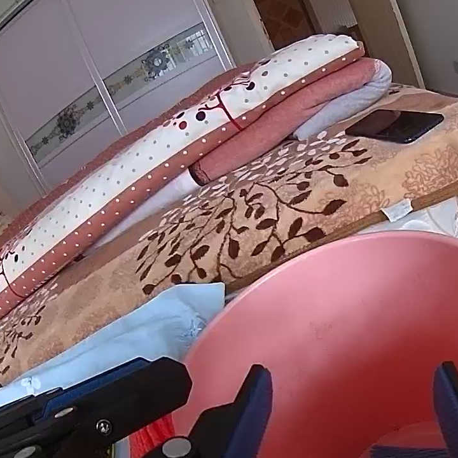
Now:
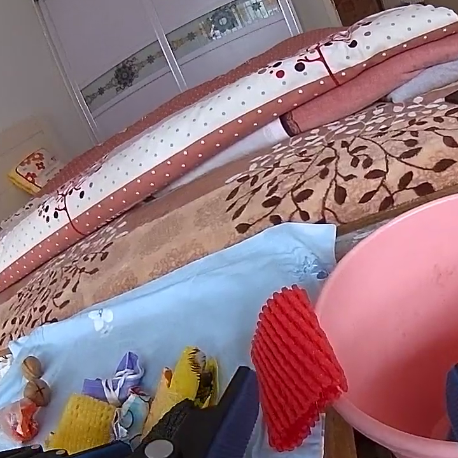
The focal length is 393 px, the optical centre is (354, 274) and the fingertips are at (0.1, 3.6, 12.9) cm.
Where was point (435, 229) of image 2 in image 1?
[303, 284]
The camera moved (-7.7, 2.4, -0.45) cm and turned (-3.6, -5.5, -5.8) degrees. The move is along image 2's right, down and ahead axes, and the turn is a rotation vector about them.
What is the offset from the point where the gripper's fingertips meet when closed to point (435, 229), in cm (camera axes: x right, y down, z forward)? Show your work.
Match in image 1: (303, 284)
Lens distortion: small
With the camera's turn undone = (303, 284) rotated by (3.6, 5.5, 5.8) degrees = (341, 256)
Parallax in x = 341 − 435 = -94 px
Pixels from centre = 341 − 354 = -13 px
Depth = (focal length × move right − pixels from centre × move ahead) ÷ parallax = (393 × (-7.7) − (-13) × (-0.45)) ÷ (-94) = (-3026.1 − 5.85) ÷ (-94) = -3031.95 ÷ (-94) = 32.3 cm
Right of the camera ≈ 6.8 cm
Down from the camera ≈ -3.8 cm
From the fingertips = (right, down, depth) − fingertips = (6.8, -3.8, 32.3) − (0.1, 3.6, 12.9) = (6.7, -7.4, 19.4) cm
Between the fingers? no
